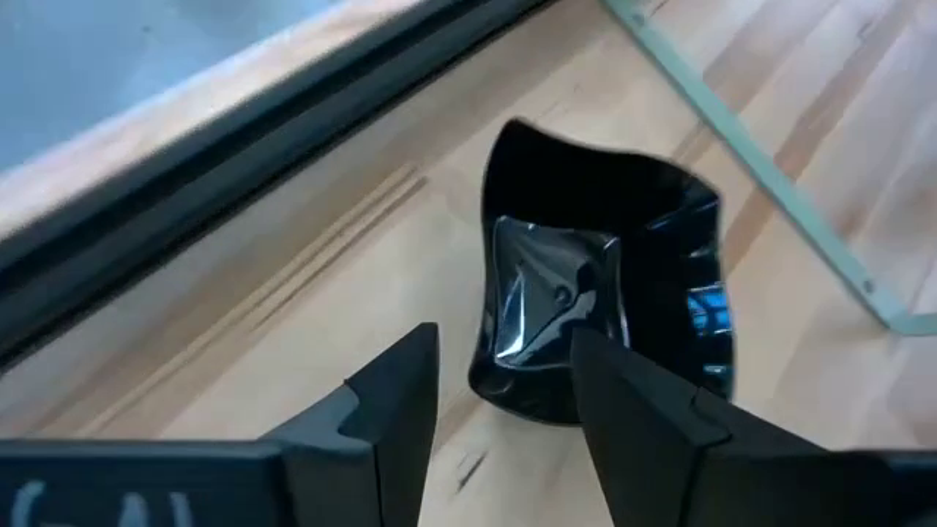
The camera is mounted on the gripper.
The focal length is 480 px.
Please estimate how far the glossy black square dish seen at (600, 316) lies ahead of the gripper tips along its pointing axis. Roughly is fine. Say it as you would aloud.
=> Six centimetres
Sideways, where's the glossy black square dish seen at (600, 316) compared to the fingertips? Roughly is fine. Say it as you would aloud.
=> Right: four centimetres
